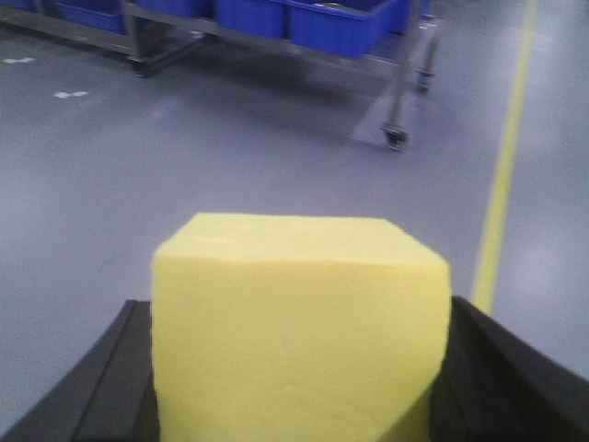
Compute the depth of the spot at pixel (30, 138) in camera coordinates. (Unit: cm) About 197.9 cm
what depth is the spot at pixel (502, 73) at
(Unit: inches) About 109.6 in
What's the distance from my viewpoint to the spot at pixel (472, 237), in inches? About 64.3 in
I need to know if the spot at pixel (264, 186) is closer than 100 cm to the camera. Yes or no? No
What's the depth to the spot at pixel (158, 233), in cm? About 158.2 cm
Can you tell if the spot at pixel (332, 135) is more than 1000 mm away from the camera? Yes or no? Yes
